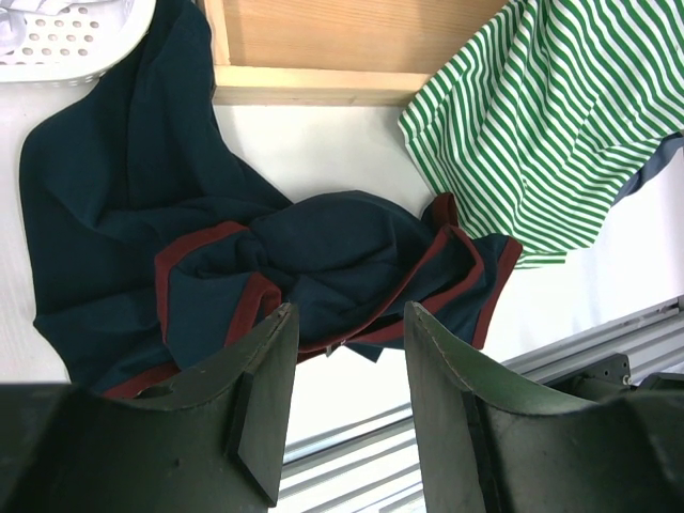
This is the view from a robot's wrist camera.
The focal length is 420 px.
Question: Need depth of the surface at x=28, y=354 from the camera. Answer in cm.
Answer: 31.9 cm

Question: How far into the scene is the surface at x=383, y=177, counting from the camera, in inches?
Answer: 17.2 in

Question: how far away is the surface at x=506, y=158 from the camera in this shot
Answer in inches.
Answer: 15.7 in

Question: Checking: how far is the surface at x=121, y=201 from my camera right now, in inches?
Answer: 12.8 in

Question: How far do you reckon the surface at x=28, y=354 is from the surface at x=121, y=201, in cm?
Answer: 13.8 cm

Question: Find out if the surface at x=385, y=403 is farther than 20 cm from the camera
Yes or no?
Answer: yes

